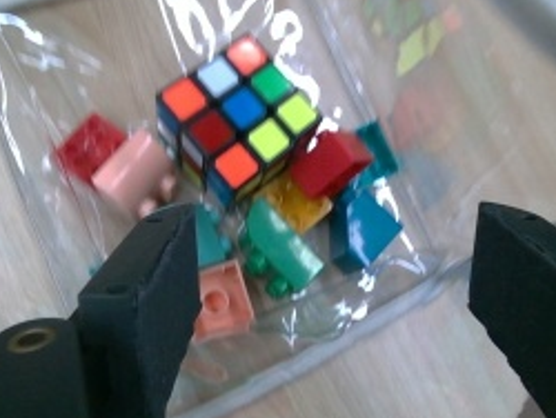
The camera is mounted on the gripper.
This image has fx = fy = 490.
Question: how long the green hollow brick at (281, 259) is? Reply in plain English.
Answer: Around 0.040 m long.

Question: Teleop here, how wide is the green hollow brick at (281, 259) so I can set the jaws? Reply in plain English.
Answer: It's about 0.028 m across.

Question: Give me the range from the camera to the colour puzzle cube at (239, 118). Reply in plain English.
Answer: Looks like 0.213 m.

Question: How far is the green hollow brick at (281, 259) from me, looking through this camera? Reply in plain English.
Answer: Close to 0.229 m.

